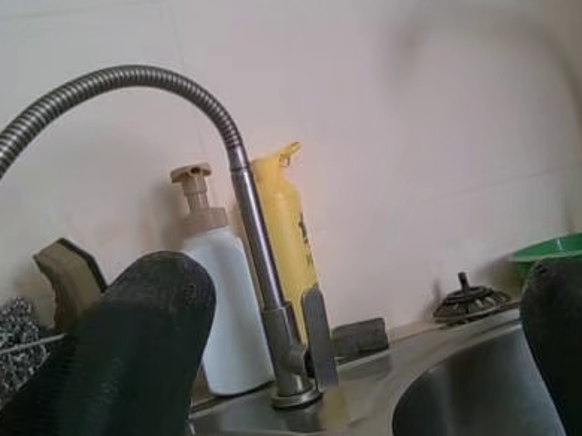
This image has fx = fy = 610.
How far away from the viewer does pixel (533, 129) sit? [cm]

Somewhere near 67.2 cm.

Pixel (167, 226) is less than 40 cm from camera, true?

no

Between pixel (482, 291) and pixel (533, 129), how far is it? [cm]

About 21.3 cm.

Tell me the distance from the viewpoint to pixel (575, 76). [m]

0.697 m from the camera.

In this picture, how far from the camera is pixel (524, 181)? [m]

It's roughly 0.662 m from the lens.

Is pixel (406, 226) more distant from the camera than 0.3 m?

yes

